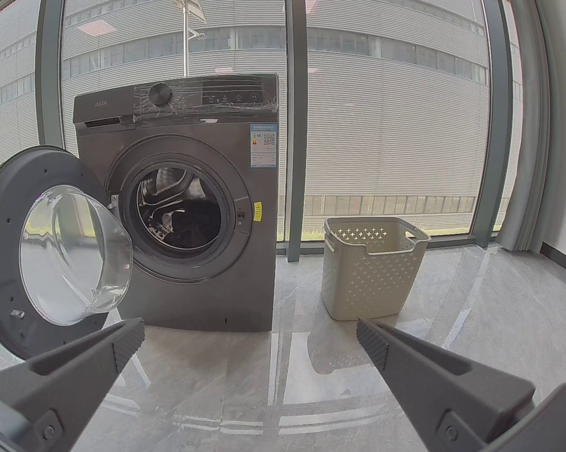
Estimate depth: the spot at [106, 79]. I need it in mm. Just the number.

875

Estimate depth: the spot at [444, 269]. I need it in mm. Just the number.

1220

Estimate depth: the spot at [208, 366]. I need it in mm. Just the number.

647

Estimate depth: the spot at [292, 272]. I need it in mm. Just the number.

1185

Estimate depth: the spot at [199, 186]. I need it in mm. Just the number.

584

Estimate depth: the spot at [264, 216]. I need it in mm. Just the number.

616

